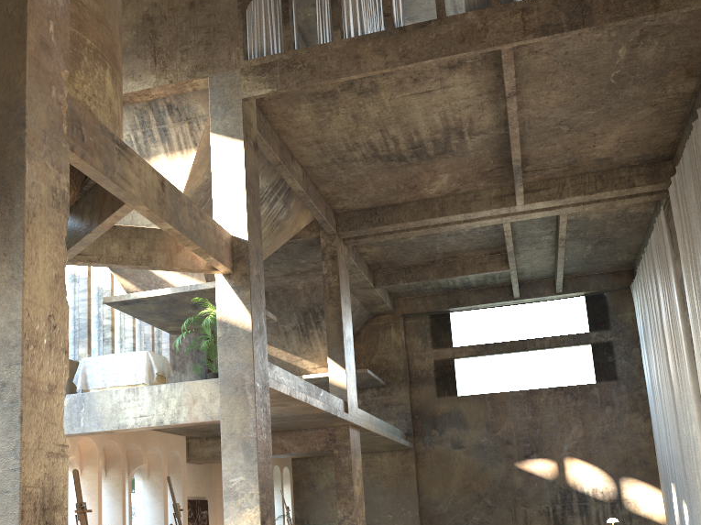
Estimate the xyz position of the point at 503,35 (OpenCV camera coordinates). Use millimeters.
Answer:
(2405, -3557, 13375)

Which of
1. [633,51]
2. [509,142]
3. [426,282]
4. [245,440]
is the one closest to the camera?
[245,440]

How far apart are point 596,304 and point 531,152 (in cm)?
1143

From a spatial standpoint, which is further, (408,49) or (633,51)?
(633,51)

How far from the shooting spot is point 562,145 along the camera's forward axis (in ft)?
60.3

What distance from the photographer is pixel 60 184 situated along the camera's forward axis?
6836 mm

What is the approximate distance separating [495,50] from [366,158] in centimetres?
442

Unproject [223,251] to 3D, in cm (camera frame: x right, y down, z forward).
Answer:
(-205, -17, 1296)

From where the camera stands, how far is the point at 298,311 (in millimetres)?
25990

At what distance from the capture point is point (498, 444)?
2772 centimetres

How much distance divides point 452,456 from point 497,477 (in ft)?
5.53

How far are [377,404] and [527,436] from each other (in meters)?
5.33

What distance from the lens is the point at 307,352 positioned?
2681cm

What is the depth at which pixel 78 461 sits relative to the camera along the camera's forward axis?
1554 centimetres

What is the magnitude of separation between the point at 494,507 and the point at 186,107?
60.0ft

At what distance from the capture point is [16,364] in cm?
591

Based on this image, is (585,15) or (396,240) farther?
(396,240)

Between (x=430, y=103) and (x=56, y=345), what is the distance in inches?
437

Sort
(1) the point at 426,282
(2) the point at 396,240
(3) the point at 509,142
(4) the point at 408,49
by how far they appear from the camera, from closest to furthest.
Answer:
(4) the point at 408,49
(3) the point at 509,142
(2) the point at 396,240
(1) the point at 426,282

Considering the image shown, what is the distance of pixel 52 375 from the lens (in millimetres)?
6245

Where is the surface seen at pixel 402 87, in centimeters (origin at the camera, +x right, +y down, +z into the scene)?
(95, -321, 1545)

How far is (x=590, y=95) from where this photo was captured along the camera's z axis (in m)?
16.3

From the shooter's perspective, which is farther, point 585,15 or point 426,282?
point 426,282
